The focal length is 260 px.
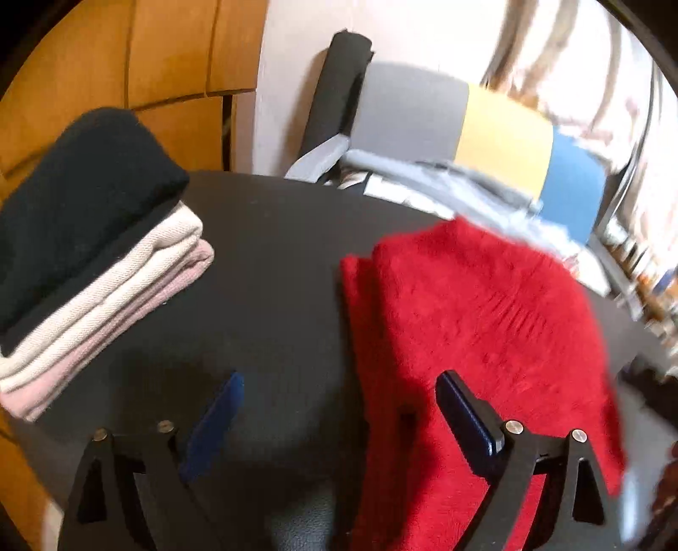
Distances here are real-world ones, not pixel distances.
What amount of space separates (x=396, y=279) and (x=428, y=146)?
0.801m

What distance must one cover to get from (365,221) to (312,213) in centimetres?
7.8

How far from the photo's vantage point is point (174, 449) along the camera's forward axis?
59mm

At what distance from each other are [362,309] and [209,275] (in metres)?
0.163

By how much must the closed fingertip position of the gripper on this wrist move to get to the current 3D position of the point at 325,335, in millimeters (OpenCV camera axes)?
(-10, -1, 93)

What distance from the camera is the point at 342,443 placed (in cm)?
16.0

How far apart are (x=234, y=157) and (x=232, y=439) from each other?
108.6 cm

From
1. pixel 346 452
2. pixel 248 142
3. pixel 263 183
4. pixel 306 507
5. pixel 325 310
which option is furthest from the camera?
pixel 248 142

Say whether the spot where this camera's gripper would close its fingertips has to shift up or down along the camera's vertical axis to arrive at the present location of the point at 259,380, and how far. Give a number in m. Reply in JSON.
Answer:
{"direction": "down", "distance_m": 0.029}

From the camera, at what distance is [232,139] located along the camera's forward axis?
0.847 meters

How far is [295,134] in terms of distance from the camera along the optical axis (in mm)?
1072

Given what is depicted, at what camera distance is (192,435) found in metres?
0.064

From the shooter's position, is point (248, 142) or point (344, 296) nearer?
point (344, 296)

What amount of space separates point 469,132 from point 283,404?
0.977 meters

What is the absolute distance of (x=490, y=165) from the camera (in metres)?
0.736

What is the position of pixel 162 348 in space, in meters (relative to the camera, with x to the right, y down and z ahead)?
(-0.149, 0.045, 0.184)

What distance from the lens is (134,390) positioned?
0.151m

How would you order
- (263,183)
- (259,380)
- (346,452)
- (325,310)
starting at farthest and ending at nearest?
(263,183) → (325,310) → (259,380) → (346,452)

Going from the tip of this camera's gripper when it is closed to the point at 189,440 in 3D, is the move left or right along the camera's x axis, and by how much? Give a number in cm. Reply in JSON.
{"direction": "left", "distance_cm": 4.5}

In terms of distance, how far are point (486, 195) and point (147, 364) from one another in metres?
0.908

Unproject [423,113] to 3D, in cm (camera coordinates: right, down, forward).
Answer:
(29.8, -63.1, 70.9)

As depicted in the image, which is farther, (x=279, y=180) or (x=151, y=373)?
(x=279, y=180)

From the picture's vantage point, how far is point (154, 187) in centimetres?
15.6

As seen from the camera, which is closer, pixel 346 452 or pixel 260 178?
pixel 346 452

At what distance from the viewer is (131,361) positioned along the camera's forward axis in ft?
0.548

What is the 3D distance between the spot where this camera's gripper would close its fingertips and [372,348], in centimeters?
7.6

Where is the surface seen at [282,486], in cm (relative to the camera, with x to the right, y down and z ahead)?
(-3.5, 12.2, 13.2)
